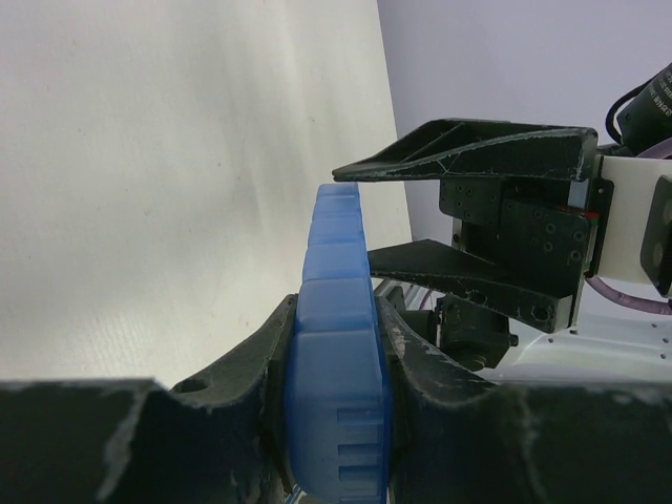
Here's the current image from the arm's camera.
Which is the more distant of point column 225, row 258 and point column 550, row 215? Point column 225, row 258.
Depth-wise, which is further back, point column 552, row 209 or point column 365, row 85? Point column 365, row 85.
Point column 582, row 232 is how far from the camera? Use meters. 0.190 metres.
